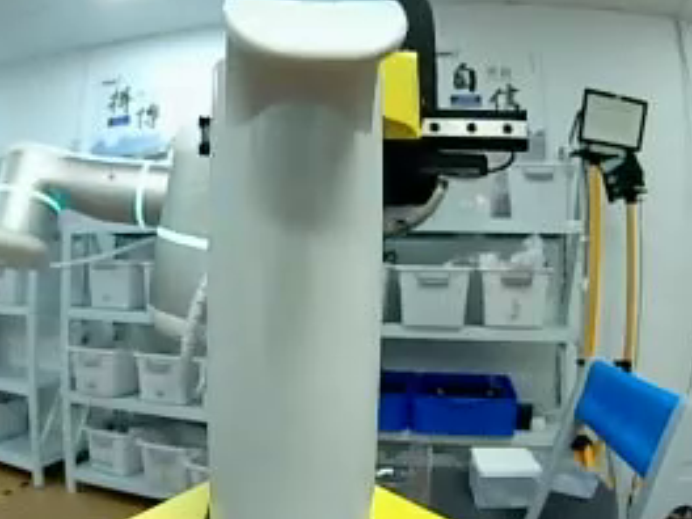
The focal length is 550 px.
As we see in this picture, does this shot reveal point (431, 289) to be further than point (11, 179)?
Yes

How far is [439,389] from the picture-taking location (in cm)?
249.6

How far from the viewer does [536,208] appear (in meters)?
2.116

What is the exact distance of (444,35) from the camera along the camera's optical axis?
9.030 feet

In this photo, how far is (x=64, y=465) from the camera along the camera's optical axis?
2687mm

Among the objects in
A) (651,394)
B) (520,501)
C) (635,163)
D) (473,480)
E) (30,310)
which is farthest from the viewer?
(30,310)

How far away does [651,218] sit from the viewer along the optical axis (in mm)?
2499

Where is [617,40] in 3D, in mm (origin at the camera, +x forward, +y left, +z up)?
(2590, -1494, 1192)

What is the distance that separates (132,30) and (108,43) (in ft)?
0.736

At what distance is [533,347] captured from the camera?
256.5 centimetres

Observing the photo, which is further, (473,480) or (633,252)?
(633,252)

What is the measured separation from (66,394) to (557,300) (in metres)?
2.411

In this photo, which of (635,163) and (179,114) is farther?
(179,114)

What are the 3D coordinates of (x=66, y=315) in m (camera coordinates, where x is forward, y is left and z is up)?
(2.448, 1.357, -0.266)

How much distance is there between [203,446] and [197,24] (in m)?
2.378

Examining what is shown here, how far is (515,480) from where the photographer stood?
79.8 cm

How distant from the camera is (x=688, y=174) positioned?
2477 mm

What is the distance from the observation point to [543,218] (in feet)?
6.908

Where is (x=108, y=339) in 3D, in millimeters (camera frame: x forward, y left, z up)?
(2889, 1329, -444)

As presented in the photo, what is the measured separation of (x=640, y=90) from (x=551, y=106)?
53.7 centimetres

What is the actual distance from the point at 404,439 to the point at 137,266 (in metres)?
1.435

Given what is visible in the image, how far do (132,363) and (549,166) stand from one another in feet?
6.784

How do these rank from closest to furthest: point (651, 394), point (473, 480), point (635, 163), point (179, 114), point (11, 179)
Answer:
1. point (651, 394)
2. point (11, 179)
3. point (473, 480)
4. point (635, 163)
5. point (179, 114)
